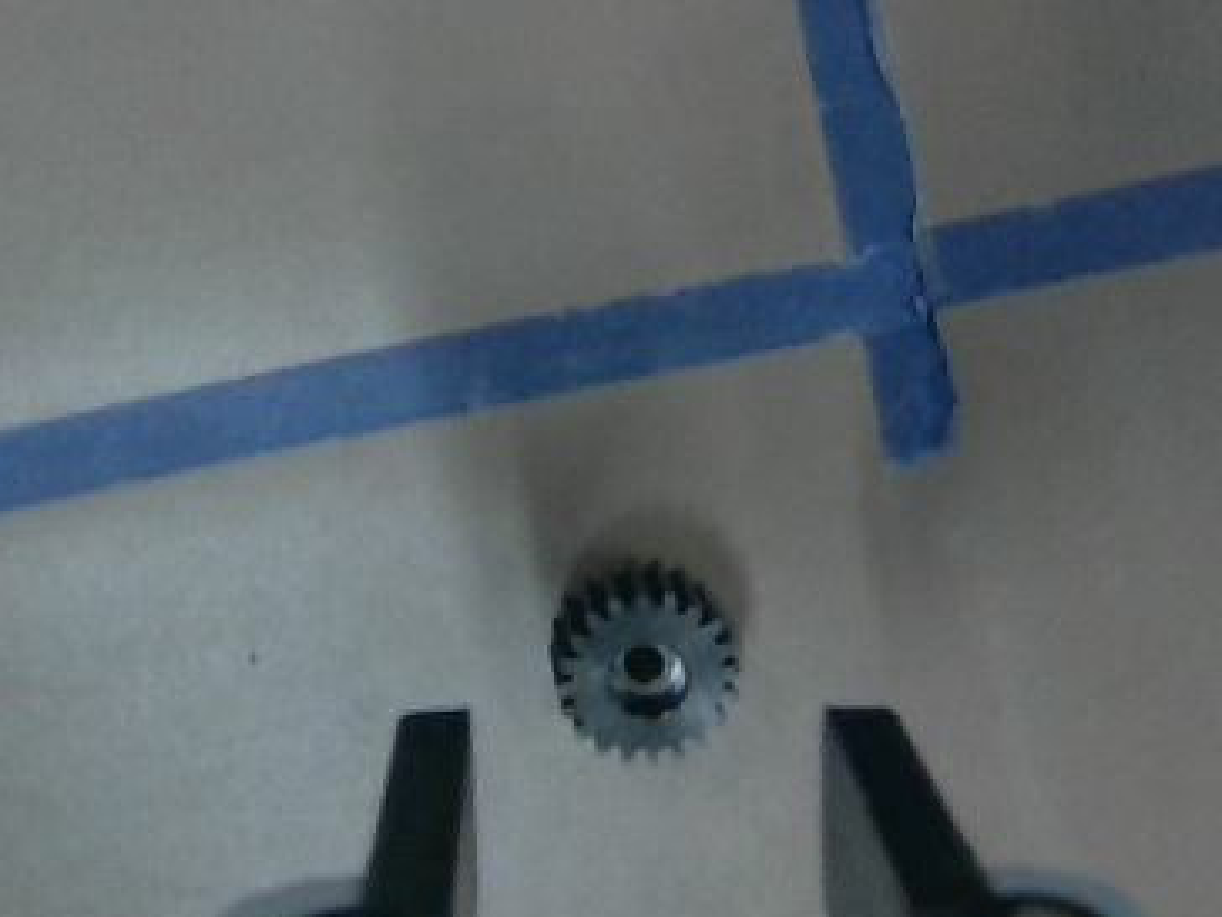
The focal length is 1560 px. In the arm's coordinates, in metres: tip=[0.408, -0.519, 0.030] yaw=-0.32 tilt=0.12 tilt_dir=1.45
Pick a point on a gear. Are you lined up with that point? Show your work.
Gear: at (646, 663)
Going straight down, the gripper lands at: (634, 714)
Offset right in the image ~ 0.002 m
Offset up in the image ~ 0.006 m
Image right, in the arm's axes = (cos(yaw), sin(yaw)) = (cos(-0.32), sin(-0.32)) = (0.949, -0.315)
Image up, in the arm's axes = (-sin(yaw), cos(yaw)) = (0.315, 0.949)
Move = offset right * image right + offset up * image up = 0.002 * (0.949, -0.315) + 0.006 * (0.315, 0.949) = (0.004, 0.005) m
New position = tip + move = (0.408, -0.519) + (0.004, 0.005) = (0.412, -0.514) m
Distance to move = sqrt(0.004**2 + 0.005**2) = 0.006 m
Lined up (within 0.02 m)? 0.006 < 0.02, so yes
